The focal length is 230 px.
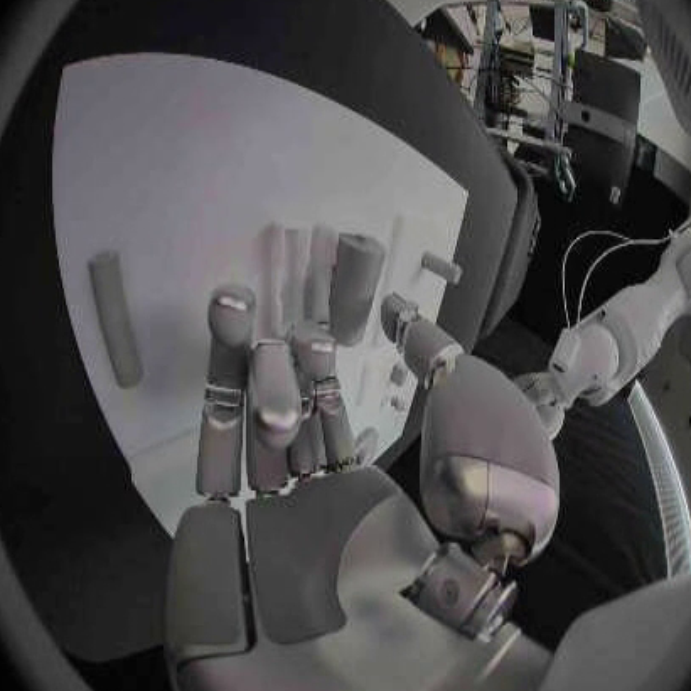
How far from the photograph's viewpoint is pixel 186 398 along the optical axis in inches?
5.02

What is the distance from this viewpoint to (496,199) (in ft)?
1.23

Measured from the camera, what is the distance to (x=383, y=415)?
1.120 feet

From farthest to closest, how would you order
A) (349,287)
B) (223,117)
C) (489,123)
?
(489,123)
(349,287)
(223,117)

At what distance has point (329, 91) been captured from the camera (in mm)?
109

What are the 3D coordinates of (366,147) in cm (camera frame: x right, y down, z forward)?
(1.4, -11.7, 14.1)

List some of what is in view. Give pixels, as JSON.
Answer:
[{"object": "grey peg", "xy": [117, 319]}]

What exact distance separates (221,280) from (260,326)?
0.120 ft

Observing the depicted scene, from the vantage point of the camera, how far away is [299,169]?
0.12 metres

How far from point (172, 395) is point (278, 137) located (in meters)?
0.14

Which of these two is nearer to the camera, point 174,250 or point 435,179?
point 174,250

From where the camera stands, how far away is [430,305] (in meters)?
0.31

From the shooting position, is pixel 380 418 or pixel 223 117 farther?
pixel 380 418

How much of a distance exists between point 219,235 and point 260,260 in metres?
0.03

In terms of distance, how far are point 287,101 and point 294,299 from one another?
0.327 ft

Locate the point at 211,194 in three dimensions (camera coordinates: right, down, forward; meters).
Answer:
(-0.069, -0.061, 0.094)

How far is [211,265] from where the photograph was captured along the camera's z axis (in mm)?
109

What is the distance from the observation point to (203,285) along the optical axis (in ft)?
0.36
